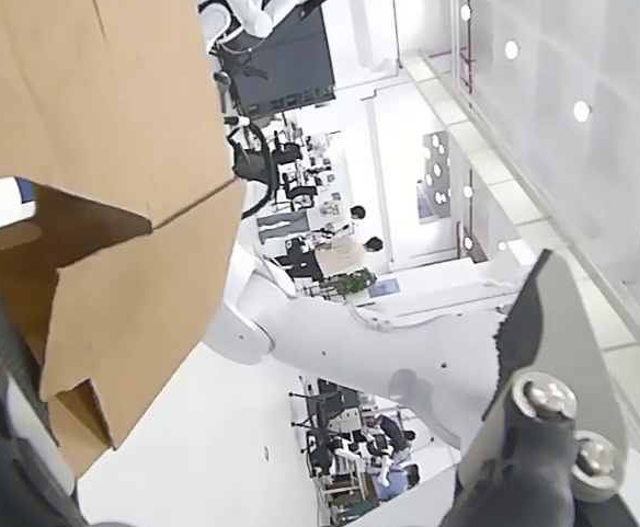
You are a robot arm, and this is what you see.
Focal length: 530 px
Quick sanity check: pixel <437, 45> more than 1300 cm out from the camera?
no
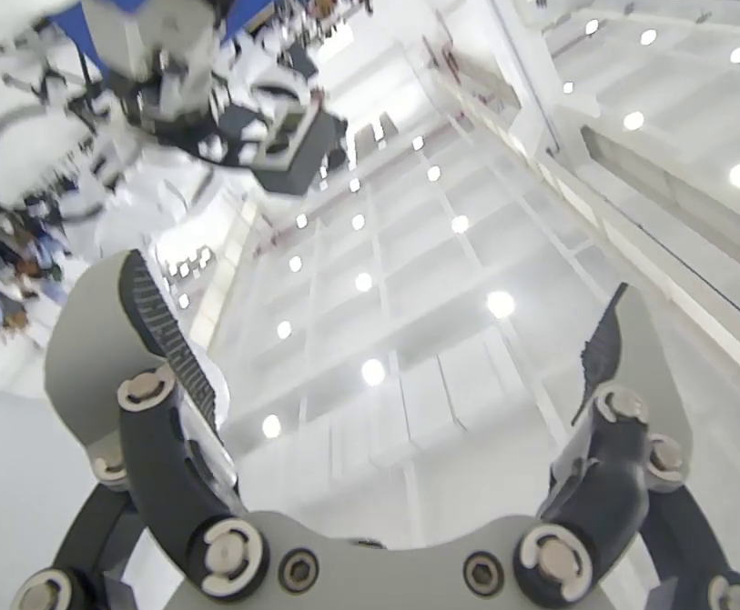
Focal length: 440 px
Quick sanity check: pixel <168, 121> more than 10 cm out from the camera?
yes
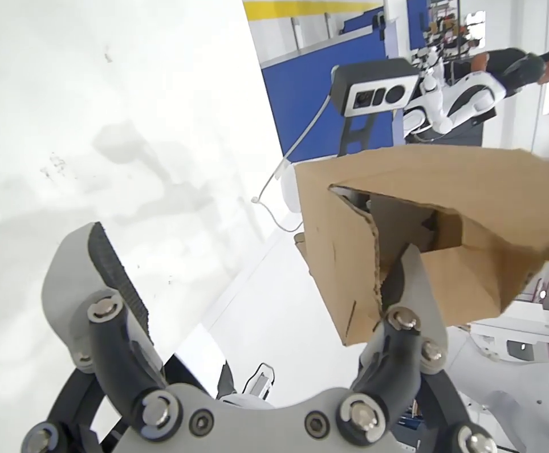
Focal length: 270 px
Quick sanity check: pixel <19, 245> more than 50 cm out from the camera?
no
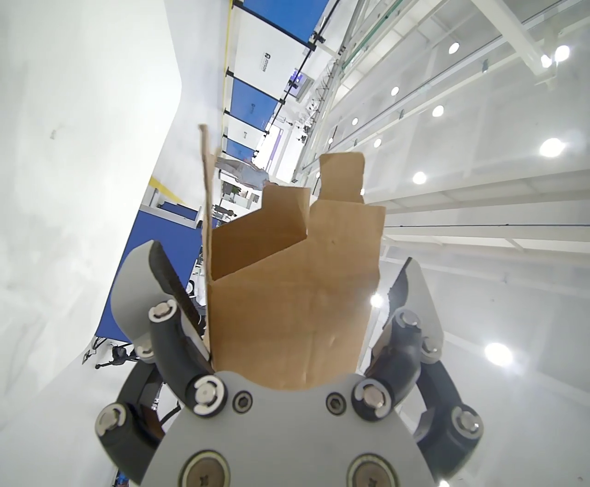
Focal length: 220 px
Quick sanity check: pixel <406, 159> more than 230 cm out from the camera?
yes
